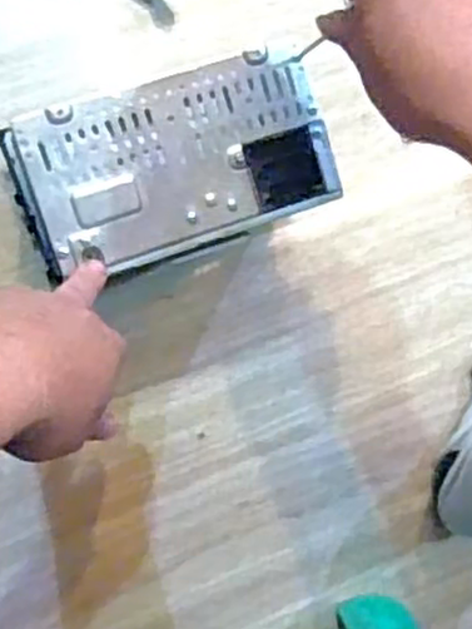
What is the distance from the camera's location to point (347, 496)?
2.375 feet

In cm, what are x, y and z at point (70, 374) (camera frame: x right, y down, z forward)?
(-6.8, 2.5, 36.2)

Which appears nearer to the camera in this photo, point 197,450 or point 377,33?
point 377,33

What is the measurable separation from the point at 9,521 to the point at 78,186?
0.995 feet

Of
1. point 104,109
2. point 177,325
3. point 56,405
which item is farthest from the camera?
point 177,325

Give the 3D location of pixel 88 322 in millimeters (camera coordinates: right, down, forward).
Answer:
(-69, 4, 411)

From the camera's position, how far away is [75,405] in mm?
368

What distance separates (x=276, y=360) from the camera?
722 mm

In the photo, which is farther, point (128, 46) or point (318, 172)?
point (128, 46)

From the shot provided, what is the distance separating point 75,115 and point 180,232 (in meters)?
0.090

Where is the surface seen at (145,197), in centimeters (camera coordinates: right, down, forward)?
(-5.3, -6.9, 51.8)

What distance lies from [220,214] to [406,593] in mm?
385

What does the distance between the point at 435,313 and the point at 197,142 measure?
30.7 cm

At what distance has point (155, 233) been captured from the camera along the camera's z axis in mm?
523

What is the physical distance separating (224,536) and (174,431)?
0.095m

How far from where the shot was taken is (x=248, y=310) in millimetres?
717

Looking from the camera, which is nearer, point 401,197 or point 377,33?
point 377,33

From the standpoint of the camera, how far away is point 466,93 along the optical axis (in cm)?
34.7

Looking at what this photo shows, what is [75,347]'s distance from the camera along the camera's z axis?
14.84 inches

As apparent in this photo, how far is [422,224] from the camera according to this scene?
727 mm

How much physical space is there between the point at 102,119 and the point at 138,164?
0.108 ft

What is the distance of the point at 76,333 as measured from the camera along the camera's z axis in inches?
15.28

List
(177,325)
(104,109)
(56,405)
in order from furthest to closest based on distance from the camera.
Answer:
(177,325)
(104,109)
(56,405)
